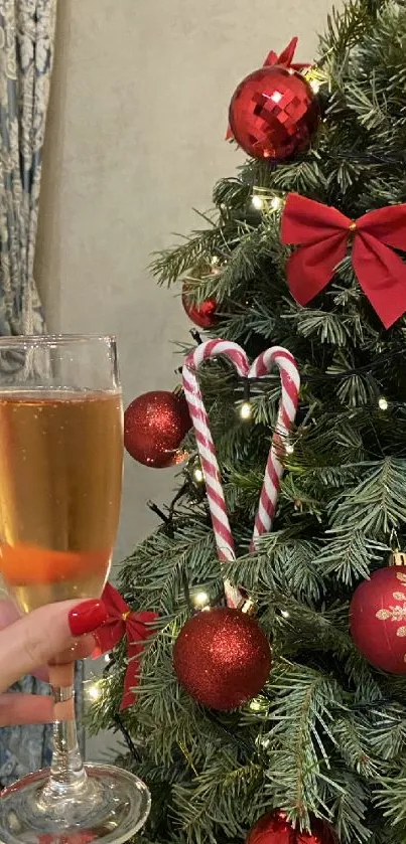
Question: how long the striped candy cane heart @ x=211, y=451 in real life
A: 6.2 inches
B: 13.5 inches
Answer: A: 6.2 inches

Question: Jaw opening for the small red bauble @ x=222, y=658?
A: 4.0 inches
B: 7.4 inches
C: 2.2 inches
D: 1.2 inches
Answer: C: 2.2 inches

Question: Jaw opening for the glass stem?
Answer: 0.4 inches

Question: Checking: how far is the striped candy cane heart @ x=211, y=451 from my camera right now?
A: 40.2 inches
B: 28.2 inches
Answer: B: 28.2 inches

